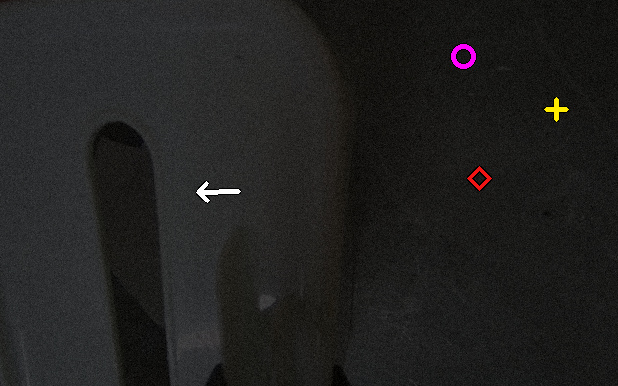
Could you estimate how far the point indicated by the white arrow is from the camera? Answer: 8.7 cm.
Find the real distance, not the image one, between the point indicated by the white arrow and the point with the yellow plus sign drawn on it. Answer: 18.0 cm.
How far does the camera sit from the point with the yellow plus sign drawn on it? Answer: 17.6 cm.
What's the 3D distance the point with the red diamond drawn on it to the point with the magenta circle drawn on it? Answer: 6.1 cm.
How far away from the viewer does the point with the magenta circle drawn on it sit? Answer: 18.1 cm.
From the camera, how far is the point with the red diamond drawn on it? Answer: 19.0 cm.
